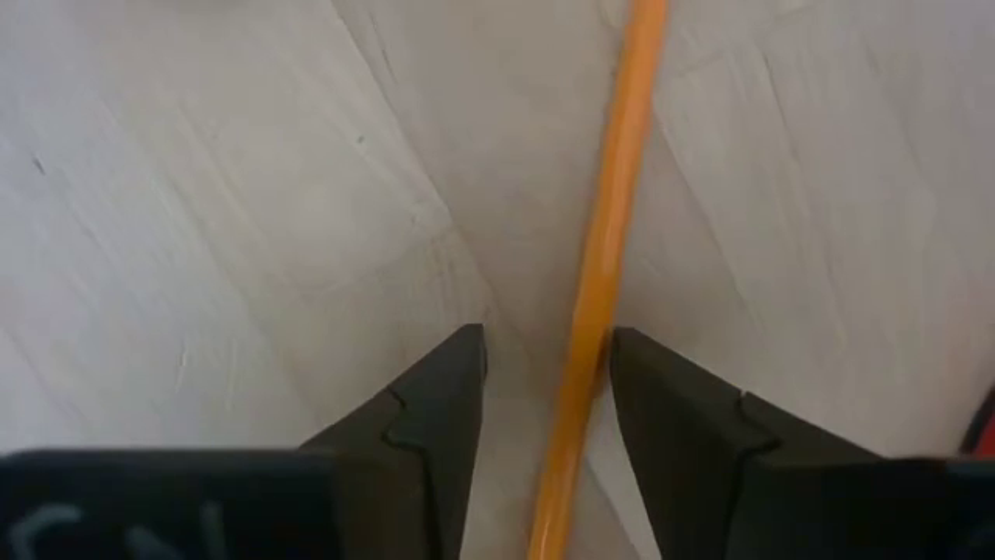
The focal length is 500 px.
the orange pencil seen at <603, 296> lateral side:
right
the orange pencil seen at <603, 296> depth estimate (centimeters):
10.1
